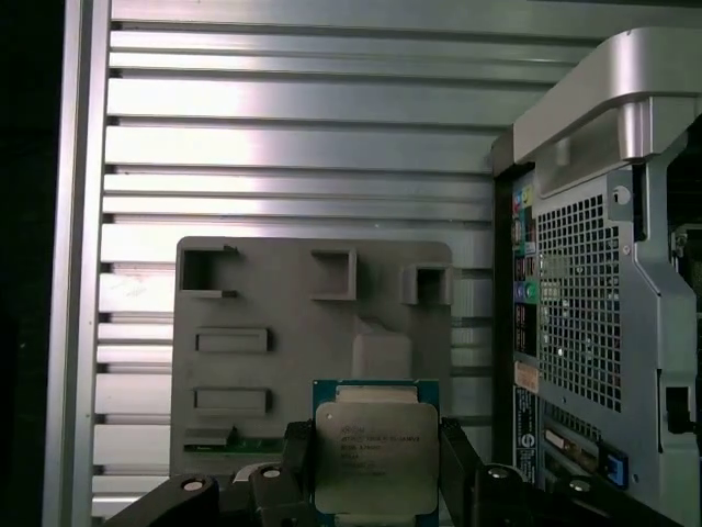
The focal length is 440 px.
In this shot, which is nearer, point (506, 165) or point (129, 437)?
point (506, 165)

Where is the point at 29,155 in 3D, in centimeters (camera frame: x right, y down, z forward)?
(-87.0, -30.6, 117.0)

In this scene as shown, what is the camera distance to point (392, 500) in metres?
0.148

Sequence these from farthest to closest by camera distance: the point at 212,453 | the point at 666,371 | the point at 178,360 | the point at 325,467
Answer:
1. the point at 178,360
2. the point at 212,453
3. the point at 666,371
4. the point at 325,467

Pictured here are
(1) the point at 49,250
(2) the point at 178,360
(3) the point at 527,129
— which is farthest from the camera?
(1) the point at 49,250

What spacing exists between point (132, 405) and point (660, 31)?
1.330 ft

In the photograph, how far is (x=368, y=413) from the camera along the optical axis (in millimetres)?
150

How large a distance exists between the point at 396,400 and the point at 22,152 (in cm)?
140.8

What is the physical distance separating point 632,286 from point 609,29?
28.6cm

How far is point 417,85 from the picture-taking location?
1.187ft

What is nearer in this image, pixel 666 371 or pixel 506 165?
pixel 666 371

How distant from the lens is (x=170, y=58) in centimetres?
35.6

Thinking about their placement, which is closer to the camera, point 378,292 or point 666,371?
point 666,371

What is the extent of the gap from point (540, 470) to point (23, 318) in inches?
52.03

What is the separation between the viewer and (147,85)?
1.161 feet

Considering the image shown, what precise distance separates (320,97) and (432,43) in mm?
106

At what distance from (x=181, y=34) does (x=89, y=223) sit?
6.80 inches

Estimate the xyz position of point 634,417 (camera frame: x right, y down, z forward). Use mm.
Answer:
(132, 69, 200)

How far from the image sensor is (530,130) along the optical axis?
27.9 cm

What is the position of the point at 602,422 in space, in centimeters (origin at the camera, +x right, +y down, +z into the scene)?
(13.2, 8.0, 22.4)

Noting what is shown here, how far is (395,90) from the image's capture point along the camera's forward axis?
14.21 inches

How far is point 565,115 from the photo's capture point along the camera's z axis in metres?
0.236

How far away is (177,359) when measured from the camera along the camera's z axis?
1.109 feet
